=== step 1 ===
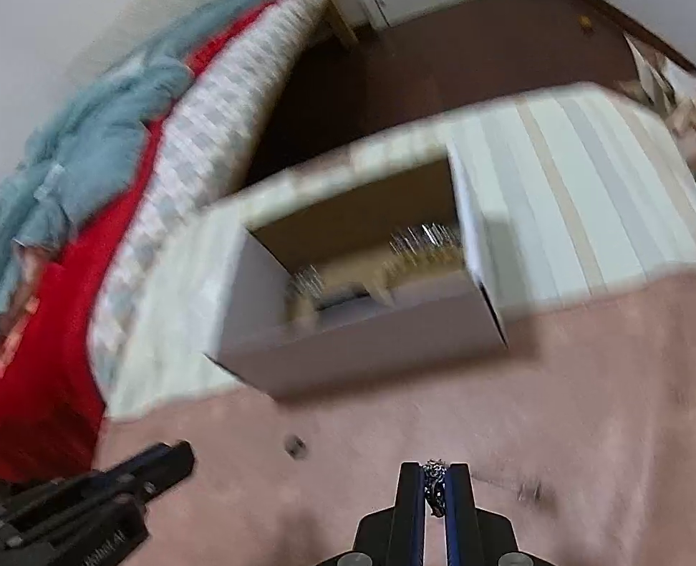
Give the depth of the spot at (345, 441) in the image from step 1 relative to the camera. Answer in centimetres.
27.2 cm.
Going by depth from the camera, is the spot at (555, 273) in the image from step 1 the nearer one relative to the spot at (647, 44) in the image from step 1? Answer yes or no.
Yes.
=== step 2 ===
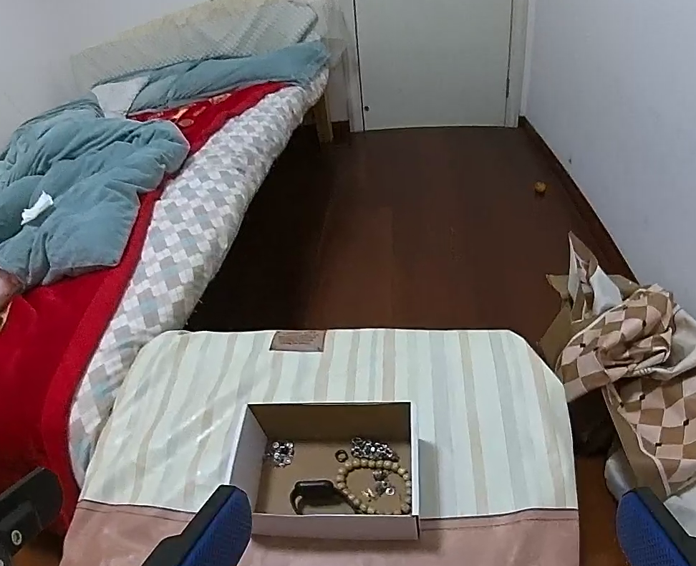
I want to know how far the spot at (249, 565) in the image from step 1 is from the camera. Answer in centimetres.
25.1 cm.
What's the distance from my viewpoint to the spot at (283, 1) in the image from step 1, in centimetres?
138.5 cm.
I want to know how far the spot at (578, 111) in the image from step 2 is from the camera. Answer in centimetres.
147.9 cm.
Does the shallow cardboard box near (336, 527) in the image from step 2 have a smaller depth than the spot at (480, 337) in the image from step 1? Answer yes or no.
No.
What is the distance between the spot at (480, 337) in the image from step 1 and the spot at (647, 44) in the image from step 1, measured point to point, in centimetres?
147.2 cm.
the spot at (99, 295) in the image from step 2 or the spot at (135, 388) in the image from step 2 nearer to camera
The spot at (135, 388) in the image from step 2.
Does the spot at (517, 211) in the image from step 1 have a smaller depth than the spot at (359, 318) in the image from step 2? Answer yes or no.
Yes.
